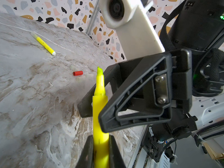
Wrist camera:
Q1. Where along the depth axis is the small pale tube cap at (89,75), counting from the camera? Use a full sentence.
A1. In this image, the depth of the small pale tube cap at (89,75) is roughly 41 cm.

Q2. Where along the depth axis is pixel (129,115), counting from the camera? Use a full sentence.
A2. In this image, the depth of pixel (129,115) is roughly 9 cm.

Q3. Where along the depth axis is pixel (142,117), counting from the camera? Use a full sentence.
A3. In this image, the depth of pixel (142,117) is roughly 9 cm.

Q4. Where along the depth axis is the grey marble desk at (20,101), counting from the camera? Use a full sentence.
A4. In this image, the depth of the grey marble desk at (20,101) is roughly 20 cm.

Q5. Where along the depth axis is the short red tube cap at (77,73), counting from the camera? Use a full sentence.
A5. In this image, the depth of the short red tube cap at (77,73) is roughly 36 cm.

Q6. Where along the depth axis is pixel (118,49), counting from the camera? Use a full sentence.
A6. In this image, the depth of pixel (118,49) is roughly 74 cm.

